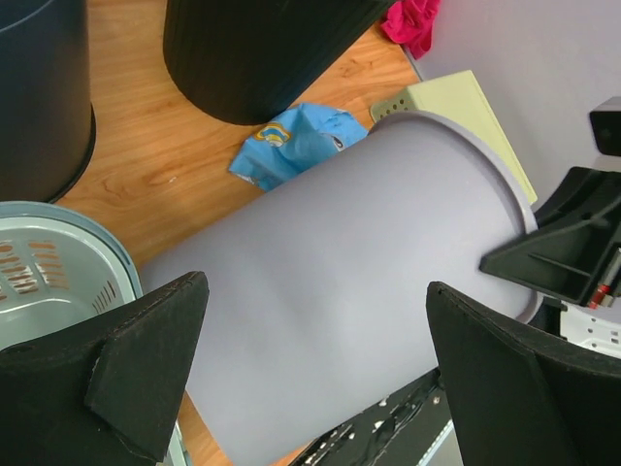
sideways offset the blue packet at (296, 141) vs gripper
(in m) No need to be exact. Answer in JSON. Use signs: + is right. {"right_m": -0.03}
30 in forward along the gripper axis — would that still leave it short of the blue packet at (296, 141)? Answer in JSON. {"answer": false}
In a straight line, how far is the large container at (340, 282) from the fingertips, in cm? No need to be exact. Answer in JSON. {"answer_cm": 10}
